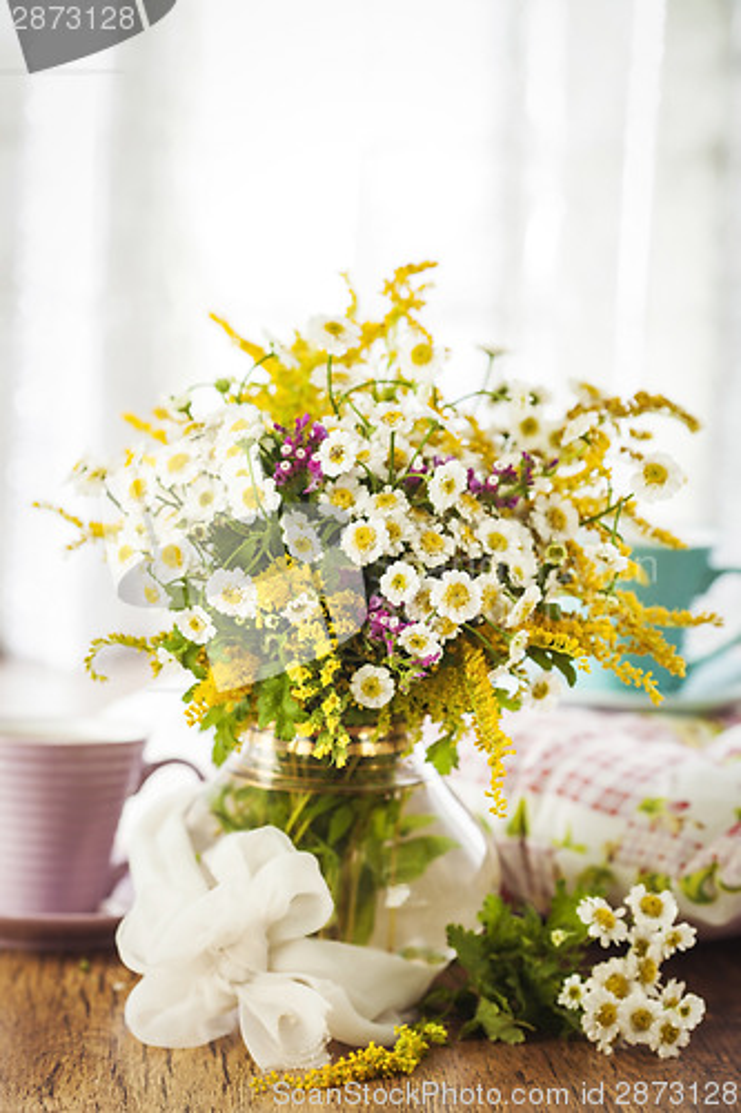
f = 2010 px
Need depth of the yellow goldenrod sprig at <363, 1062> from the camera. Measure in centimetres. 83.3
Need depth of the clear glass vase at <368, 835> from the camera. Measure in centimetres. 87.0
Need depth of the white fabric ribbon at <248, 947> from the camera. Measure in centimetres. 85.4
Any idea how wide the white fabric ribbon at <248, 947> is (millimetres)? 133
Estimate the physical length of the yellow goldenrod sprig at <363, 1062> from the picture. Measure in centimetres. 8.1
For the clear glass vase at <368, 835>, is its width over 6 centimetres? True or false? true
